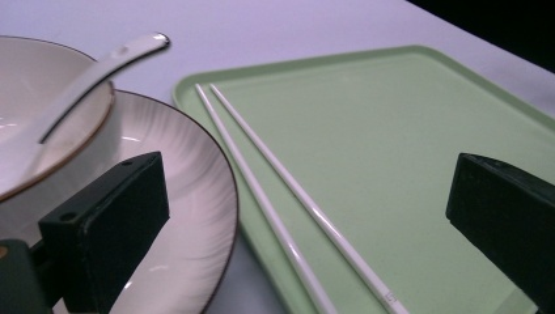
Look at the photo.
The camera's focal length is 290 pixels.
deeper of the point at <420, 123> and the plate at <190, 196> ... The point at <420, 123>
the green tray at <392, 118> distance to camera ... 0.28 m
the point at <337, 258> z distance from camera ... 0.17 m
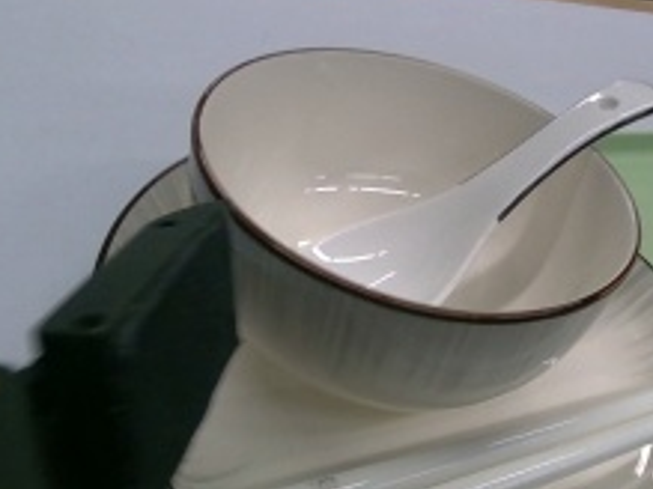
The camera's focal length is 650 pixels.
deeper of the point at <67, 243> and the white ceramic soup spoon at <478, 207> ... The point at <67, 243>
the point at <559, 421> distance to camera ... 0.20 m
the point at <642, 398> z distance from camera ... 0.20 m
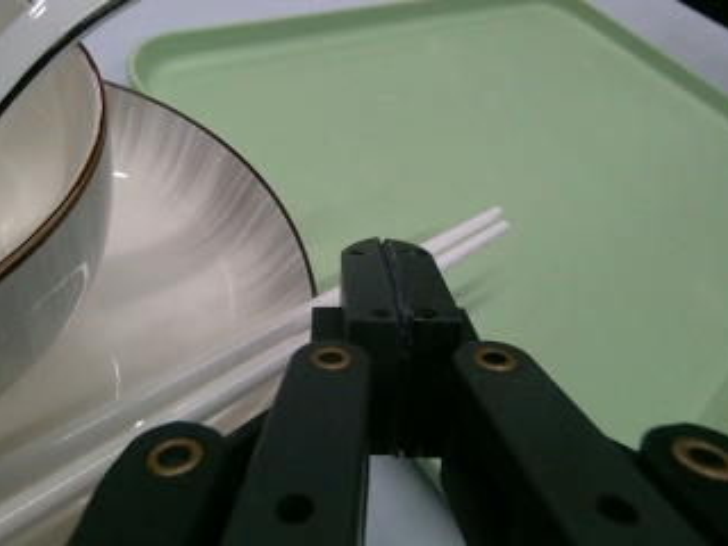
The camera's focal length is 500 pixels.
deeper of the point at <672, 255> and the point at <578, 303> ... The point at <672, 255>
the point at <604, 160> distance to camera ... 0.28 m
the point at <472, 278> z distance from camera ... 0.20 m
